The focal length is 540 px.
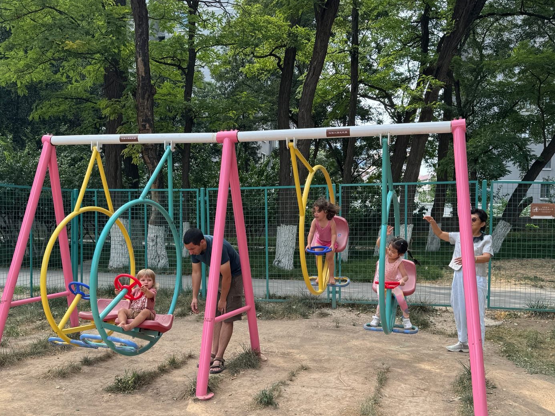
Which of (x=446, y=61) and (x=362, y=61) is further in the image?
(x=362, y=61)

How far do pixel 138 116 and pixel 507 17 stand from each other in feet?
54.5

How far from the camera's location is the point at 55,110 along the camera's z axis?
1699cm

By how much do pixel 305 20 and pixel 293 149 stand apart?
51.7 ft

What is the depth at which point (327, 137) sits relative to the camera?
6359 mm

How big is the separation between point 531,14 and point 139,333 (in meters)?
18.5

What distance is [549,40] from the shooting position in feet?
66.8

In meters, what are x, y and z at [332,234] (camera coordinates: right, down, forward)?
(0.71, 0.34, 7.00)

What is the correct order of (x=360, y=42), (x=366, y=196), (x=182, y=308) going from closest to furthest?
(x=182, y=308) → (x=366, y=196) → (x=360, y=42)

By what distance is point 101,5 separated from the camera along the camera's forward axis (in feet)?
46.8

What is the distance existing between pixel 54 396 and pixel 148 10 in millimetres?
13040

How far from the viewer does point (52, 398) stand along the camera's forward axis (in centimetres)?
522

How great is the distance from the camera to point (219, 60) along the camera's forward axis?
16984 mm

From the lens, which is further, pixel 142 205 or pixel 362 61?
pixel 362 61

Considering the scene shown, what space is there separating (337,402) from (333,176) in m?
19.9

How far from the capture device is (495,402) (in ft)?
16.8

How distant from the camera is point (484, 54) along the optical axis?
23266 mm

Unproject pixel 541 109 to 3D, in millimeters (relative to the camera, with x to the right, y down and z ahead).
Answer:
(8801, -3255, 18284)

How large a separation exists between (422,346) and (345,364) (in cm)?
157

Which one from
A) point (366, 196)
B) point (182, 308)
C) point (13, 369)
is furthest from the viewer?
point (366, 196)

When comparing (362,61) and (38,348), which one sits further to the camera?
(362,61)

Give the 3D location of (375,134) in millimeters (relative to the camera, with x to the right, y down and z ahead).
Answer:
(1088, -817, 6111)

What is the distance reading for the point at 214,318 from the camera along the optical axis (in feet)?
17.9
